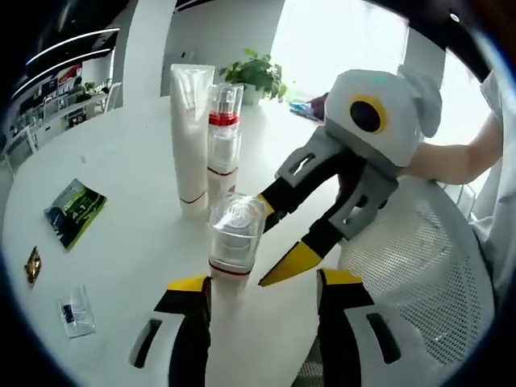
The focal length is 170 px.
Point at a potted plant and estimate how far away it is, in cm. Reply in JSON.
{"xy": [259, 76], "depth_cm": 76.7}
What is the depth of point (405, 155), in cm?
7.9
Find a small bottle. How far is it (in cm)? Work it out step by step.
Location: (224, 135)
Endpoints: (208, 144), (240, 146)
Size in the image = sqrt((240 - 208)^2 + (146 - 144)^2) = 32 px
Physical size ≈ 3.2 cm
Distance = focal length * physical size / size in the image = 170 * 3.2 / 32 = 17.0 cm
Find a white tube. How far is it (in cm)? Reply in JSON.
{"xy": [190, 80], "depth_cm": 12.0}
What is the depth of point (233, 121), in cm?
19.3
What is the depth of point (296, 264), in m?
0.108
